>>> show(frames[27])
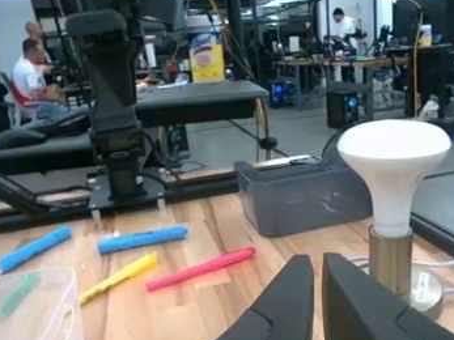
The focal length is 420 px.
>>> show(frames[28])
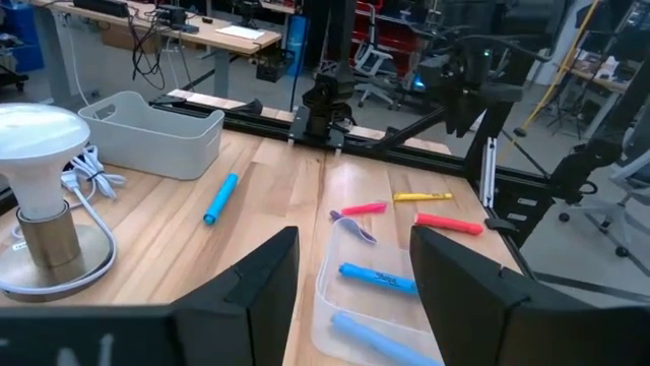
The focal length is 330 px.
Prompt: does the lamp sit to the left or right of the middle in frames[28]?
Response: Left.

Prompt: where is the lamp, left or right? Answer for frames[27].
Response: Right.

